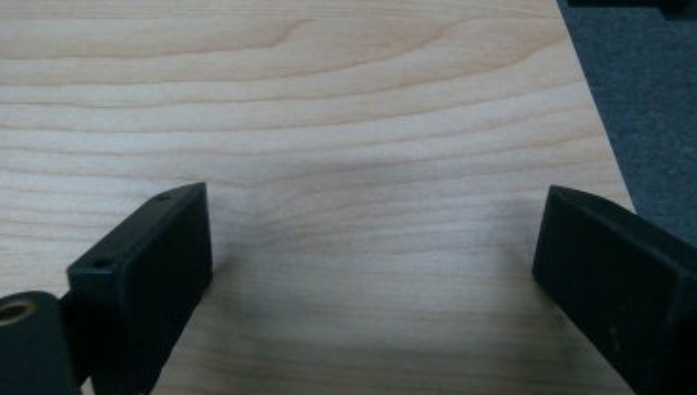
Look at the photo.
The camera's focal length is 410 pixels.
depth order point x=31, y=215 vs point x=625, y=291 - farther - Point x=31, y=215.
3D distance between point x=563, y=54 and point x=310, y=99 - 0.086 m.
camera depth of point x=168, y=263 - 0.071 m.
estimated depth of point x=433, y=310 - 0.099 m.
